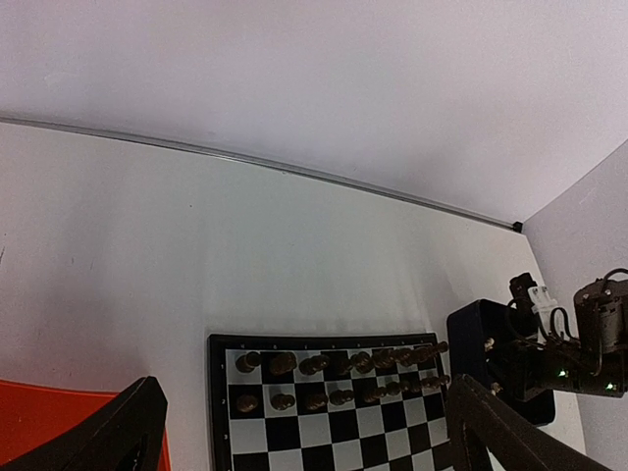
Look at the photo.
Query: Should you shift left or right to be lined up with the board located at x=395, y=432?
Result: right
Query: In gripper coordinates, how is the metal strip offset from the fingertips, in mm? A rough figure will do. Leave out the unit. Positive means right and down and forward.
Result: -273, -45, +331
Query: What's the approach distance from the fingertips to the board, in mm? A rough figure will do. Leave out the unit.
Result: 120
Query: Seen from my wrist camera, is the board above or below my line, and how far, in mm? A rough figure will do. Leave out the unit. Use signs: + is down.
Result: +234
